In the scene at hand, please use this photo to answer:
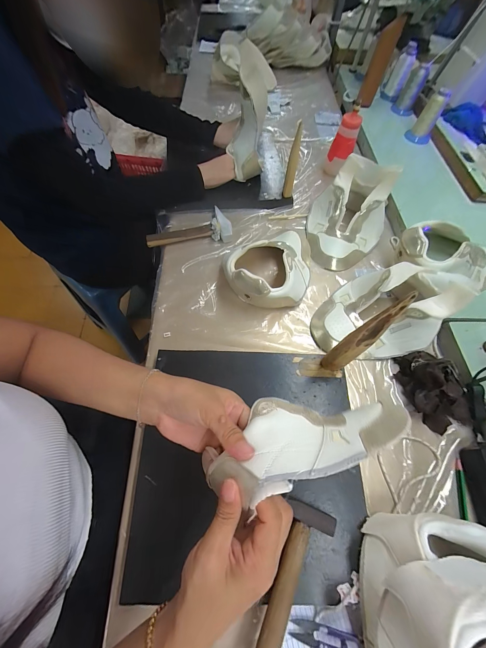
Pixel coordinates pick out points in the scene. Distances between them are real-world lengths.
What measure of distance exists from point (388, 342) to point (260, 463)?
344mm

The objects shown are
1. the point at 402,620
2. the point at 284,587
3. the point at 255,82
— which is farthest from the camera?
the point at 255,82

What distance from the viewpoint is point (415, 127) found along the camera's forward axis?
28.50 inches

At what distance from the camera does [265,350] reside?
1.461 ft

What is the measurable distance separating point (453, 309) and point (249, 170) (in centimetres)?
49.4

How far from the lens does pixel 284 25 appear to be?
89.2 centimetres

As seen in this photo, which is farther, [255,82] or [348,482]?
[255,82]

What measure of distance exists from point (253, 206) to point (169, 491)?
61.0cm

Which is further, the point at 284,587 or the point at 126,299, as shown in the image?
the point at 126,299

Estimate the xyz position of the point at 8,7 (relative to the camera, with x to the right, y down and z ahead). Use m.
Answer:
(-0.361, -0.488, 0.394)

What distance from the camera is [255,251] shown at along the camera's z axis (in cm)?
53.3

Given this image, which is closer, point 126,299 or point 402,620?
point 402,620

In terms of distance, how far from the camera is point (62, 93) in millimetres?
526

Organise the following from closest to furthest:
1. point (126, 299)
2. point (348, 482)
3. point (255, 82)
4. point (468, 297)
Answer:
point (348, 482) < point (468, 297) < point (255, 82) < point (126, 299)

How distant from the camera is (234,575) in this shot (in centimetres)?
19.1

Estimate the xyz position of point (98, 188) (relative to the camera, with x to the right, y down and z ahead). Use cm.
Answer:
(-29.3, -27.5, 52.0)

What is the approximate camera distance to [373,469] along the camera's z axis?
1.225 feet

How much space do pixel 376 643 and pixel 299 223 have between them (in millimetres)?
664

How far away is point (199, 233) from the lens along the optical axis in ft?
1.84

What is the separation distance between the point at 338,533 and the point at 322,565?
39 mm

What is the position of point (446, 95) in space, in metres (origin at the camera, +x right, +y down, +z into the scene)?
(0.525, -0.588, 0.660)

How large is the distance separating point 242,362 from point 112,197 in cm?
44.9

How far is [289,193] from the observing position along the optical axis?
1.998 feet
